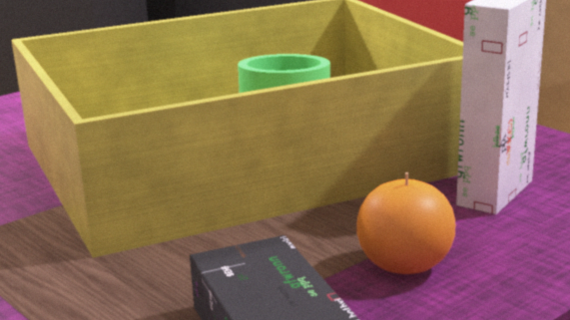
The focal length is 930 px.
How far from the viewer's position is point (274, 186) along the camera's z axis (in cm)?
84.1

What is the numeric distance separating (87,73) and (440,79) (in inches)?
15.69

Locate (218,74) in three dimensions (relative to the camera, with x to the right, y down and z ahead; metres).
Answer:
(-0.078, -0.101, 1.103)

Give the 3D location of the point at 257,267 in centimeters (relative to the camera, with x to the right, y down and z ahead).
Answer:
(-2.0, 7.7, 66.7)

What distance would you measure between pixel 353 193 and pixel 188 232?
165 millimetres

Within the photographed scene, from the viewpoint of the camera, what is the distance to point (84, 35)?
40.31 inches

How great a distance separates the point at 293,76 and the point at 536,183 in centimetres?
25.9

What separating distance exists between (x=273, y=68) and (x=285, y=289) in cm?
40.5

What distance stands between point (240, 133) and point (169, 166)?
6.8 cm

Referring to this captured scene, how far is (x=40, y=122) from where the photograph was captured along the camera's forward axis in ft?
3.027

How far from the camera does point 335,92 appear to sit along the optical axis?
2.740 ft

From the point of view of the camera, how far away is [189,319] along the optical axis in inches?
27.29

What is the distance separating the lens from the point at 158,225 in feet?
2.646

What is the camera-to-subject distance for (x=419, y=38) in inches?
39.15

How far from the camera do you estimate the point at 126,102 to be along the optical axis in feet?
3.505

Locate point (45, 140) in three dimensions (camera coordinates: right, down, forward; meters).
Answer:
(-0.232, -0.019, 0.915)

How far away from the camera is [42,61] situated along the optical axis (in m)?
1.015
